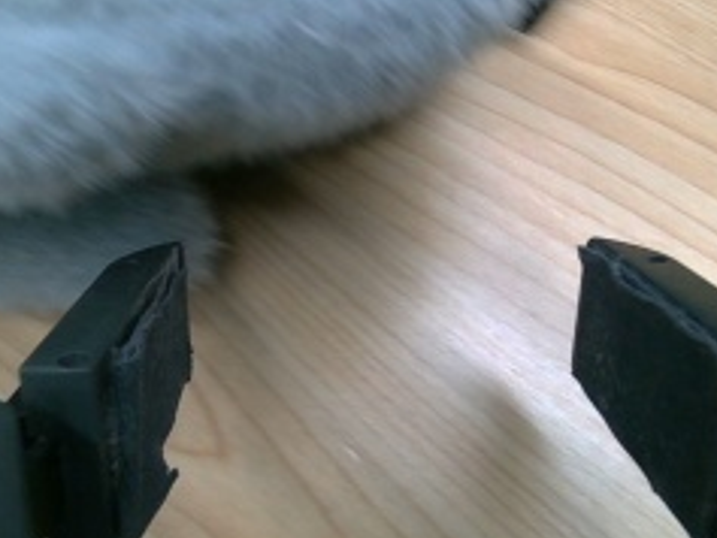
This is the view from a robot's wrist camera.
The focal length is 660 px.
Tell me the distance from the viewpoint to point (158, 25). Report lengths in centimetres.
About 9.5 centimetres.
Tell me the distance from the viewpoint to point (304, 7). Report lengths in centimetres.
About 9.8 centimetres.
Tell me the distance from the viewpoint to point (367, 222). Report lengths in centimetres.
About 13.7 centimetres.
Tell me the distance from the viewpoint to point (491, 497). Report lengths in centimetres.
About 11.5 centimetres.
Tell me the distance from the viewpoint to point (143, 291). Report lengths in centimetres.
About 7.9 centimetres.
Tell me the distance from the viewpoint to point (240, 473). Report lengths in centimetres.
About 11.3 centimetres.
